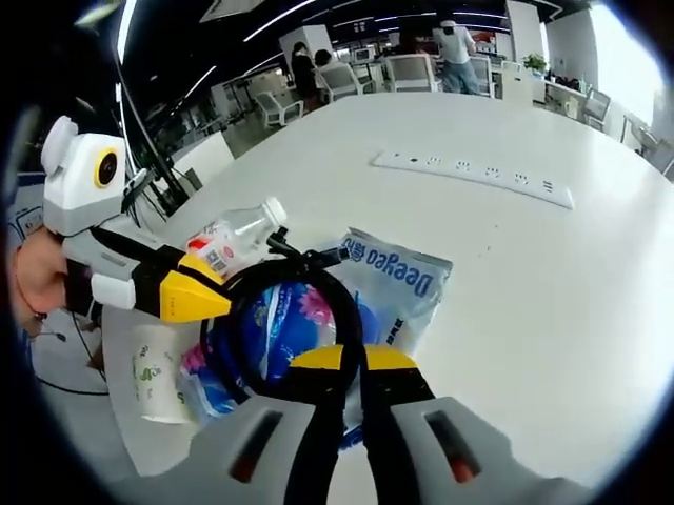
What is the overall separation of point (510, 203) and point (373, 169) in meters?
0.19

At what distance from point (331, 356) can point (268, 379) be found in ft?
0.21

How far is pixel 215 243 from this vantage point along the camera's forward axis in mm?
193

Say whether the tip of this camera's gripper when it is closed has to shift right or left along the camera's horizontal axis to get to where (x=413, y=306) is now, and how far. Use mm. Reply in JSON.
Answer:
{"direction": "right", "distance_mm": 31}

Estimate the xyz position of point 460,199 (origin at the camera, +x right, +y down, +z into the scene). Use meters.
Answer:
(0.122, -0.050, 0.219)

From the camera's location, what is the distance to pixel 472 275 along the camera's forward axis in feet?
0.52

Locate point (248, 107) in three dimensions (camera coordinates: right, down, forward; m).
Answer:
(-2.416, -3.270, 4.150)

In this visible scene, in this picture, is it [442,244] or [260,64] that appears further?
[260,64]

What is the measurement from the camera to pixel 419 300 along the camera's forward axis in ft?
0.46

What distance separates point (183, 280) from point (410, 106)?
2.093 feet

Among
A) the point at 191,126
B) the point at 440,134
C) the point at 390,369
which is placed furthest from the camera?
the point at 191,126

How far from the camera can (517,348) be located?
0.11 meters

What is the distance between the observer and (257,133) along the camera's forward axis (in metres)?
3.59

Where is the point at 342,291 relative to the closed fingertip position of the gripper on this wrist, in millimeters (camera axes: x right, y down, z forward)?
(-15, -27, 3)

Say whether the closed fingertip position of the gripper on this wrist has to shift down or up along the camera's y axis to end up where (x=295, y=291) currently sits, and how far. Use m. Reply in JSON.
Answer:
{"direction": "up", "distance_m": 0.022}

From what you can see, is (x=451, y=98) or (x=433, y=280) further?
(x=451, y=98)

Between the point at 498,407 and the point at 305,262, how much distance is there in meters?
0.16

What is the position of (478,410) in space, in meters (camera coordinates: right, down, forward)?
(0.080, 0.103, 0.091)

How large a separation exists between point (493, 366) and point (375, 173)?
265 millimetres

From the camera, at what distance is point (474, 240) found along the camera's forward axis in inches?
7.07

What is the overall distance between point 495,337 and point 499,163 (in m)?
0.25

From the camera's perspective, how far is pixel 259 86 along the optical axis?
395.0 centimetres

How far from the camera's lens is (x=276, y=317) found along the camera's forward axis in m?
0.14

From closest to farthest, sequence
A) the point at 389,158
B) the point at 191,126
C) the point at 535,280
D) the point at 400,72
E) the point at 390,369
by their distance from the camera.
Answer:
the point at 390,369 < the point at 535,280 < the point at 389,158 < the point at 400,72 < the point at 191,126

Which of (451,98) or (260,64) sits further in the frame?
(260,64)

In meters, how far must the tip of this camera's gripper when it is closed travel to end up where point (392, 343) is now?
0.02

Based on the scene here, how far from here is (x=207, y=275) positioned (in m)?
0.13
